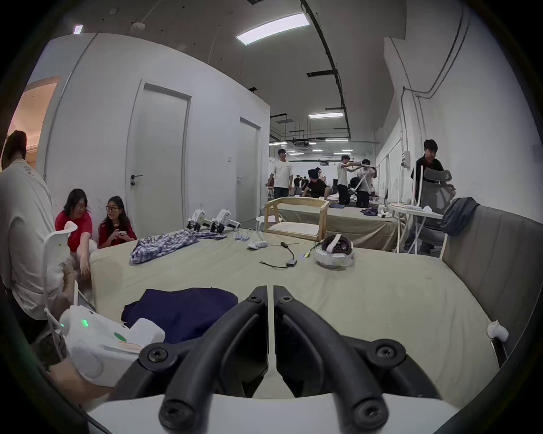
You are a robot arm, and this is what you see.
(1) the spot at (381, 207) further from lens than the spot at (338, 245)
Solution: yep
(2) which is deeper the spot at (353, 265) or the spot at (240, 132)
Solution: spot at (240, 132)
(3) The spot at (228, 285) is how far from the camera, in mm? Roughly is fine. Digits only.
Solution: 544
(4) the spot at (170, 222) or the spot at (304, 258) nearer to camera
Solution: spot at (304, 258)
